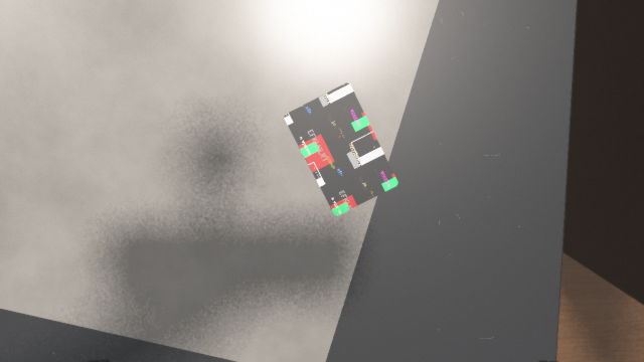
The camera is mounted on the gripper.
Quick one: pixel <577, 266> nearer the lens than pixel <54, 2>? (Y/N) Answer: N
Report the depth value at the card at <341, 149>. Answer: 413 millimeters
Please estimate how far pixel <123, 40> lies from the card at <341, 149>. Answer: 171 millimeters
distance pixel <577, 266> and pixel <130, 199> Answer: 1179 millimeters
